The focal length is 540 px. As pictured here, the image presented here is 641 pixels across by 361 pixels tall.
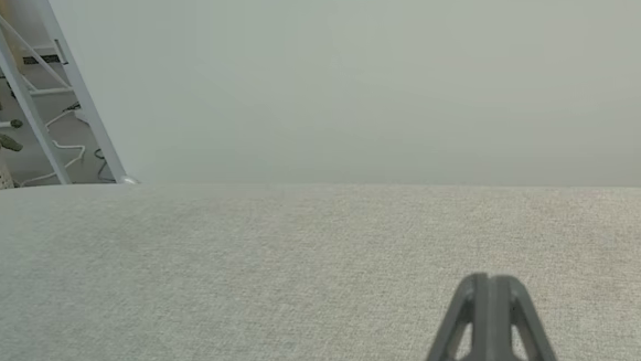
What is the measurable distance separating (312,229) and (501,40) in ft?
1.082

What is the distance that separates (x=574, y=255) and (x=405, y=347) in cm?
13.2

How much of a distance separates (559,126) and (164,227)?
1.421 ft

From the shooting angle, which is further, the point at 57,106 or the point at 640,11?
the point at 57,106

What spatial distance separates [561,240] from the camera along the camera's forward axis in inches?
13.74

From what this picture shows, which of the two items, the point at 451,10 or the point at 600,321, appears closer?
the point at 600,321

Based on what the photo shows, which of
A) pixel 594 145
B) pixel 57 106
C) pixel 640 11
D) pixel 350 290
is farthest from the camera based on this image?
pixel 57 106

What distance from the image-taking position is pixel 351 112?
732 millimetres

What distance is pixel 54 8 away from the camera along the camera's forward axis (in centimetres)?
87.4

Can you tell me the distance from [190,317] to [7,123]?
2.477 m

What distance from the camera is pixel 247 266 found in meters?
0.399

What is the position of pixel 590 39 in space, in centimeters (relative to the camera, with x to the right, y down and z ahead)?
(28.6, -15.7, 55.2)

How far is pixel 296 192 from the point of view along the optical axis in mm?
519

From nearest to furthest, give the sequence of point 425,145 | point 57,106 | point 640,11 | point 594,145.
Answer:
point 640,11
point 594,145
point 425,145
point 57,106

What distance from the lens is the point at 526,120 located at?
0.625 m

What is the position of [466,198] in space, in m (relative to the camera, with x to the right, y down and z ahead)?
(0.119, 0.014, 0.443)

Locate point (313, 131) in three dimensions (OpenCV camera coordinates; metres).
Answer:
(-0.006, -0.064, 0.775)

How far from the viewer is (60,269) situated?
45.2cm

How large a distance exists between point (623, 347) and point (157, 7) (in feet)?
2.360

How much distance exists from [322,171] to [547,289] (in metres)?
0.521

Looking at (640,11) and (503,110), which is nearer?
(640,11)

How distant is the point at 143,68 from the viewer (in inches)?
33.76

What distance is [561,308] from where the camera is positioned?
281mm
